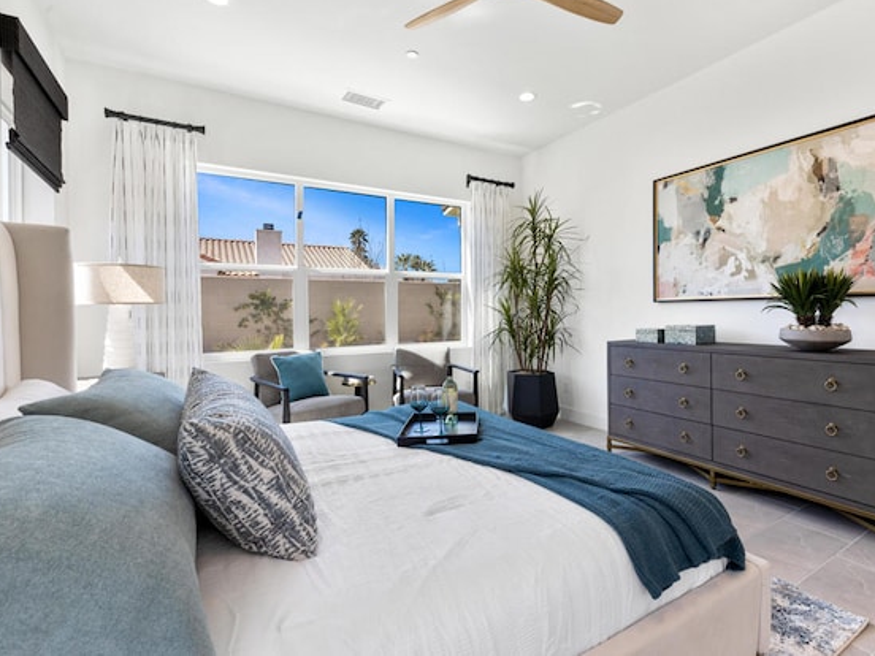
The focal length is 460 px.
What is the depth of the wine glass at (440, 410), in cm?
214.8
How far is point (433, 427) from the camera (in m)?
1.974
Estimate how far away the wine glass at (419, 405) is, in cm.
229.7
